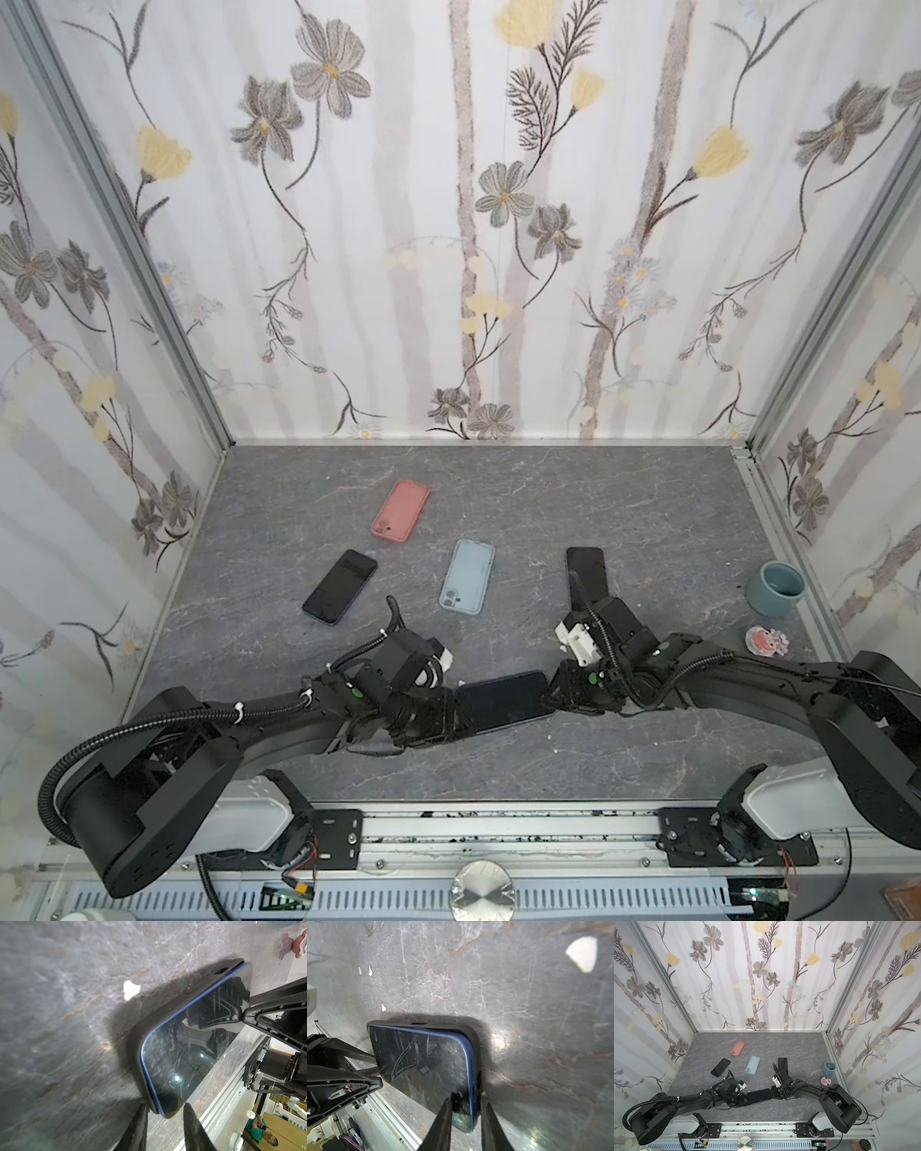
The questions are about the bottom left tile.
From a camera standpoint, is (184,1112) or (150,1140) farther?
(150,1140)

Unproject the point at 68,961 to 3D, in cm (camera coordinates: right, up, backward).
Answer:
(-3.1, 2.5, -4.9)

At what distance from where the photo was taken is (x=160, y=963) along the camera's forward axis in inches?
2.89

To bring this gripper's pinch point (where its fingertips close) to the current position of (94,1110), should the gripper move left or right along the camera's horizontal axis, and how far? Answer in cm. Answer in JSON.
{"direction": "left", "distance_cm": 3.9}

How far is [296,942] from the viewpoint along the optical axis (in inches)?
11.62

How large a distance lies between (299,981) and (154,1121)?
0.21 m

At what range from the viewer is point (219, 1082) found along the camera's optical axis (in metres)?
0.20

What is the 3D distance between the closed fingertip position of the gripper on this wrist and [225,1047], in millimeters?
84

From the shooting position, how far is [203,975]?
0.10 meters

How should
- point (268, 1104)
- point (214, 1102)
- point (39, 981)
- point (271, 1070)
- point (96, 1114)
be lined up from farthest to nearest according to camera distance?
point (268, 1104), point (271, 1070), point (214, 1102), point (96, 1114), point (39, 981)

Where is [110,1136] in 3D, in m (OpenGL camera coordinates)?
(-0.027, -0.060, -0.085)

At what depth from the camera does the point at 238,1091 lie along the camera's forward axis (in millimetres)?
284

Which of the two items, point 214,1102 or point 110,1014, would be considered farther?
point 214,1102

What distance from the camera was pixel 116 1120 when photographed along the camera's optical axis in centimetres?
8.4

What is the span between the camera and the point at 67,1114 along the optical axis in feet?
0.21

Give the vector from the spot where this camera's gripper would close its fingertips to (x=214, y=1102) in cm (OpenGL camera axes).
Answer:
(9.3, -5.2, -10.9)

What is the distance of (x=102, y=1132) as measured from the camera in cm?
8.0

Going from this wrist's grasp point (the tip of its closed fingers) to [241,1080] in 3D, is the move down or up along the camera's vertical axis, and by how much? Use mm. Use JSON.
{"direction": "down", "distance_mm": 52}

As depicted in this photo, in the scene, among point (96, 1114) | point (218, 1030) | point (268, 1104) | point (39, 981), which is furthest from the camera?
point (268, 1104)

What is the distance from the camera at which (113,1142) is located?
0.288 ft

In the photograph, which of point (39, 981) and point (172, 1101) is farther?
point (172, 1101)

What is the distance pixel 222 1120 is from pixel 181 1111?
0.18m

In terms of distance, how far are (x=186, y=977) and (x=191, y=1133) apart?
89 millimetres

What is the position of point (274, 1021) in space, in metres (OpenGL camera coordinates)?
(0.140, 0.015, -0.137)

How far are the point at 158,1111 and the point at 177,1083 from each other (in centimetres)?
2.1

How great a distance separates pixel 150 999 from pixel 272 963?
0.29 m

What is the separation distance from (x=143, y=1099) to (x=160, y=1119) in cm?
3.7
